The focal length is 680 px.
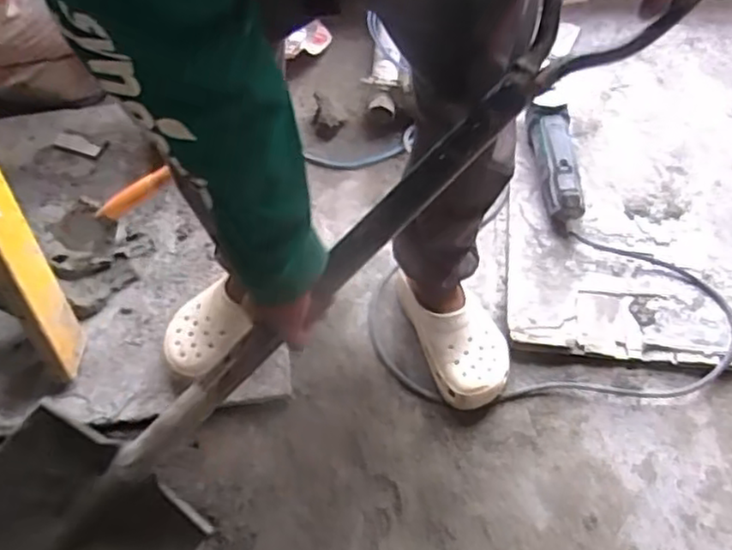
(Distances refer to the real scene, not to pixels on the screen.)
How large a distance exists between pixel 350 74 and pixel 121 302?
61.4 centimetres

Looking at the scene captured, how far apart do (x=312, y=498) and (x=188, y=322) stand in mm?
300

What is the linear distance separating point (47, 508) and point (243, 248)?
391mm

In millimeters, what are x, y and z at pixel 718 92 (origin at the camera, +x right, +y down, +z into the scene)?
(628, -326, 1202)

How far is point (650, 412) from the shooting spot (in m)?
0.943

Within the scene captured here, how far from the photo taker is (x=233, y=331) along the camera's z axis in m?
0.959

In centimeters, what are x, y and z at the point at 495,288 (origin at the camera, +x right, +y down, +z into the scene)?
(20.2, 2.0, 106.5)

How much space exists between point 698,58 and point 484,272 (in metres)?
0.603

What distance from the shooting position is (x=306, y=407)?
3.243 feet

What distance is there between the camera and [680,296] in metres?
1.007

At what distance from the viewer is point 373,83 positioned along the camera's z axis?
121.5cm

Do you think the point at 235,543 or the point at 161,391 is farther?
the point at 161,391

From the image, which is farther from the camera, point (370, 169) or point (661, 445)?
point (370, 169)

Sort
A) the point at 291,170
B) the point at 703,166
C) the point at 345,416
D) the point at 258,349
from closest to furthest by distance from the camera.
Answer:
1. the point at 291,170
2. the point at 258,349
3. the point at 345,416
4. the point at 703,166

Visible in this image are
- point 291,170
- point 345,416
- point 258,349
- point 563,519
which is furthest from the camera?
point 345,416

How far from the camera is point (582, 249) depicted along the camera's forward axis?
41.92 inches

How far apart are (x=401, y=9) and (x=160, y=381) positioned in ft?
2.111

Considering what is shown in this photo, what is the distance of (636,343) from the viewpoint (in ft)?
3.197

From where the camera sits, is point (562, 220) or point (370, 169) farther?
point (370, 169)

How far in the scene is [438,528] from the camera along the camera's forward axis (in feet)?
2.922

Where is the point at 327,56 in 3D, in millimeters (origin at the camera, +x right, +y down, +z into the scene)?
(-75, -431, 1327)

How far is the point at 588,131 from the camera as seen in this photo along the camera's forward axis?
1187mm

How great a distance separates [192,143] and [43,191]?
2.636 ft
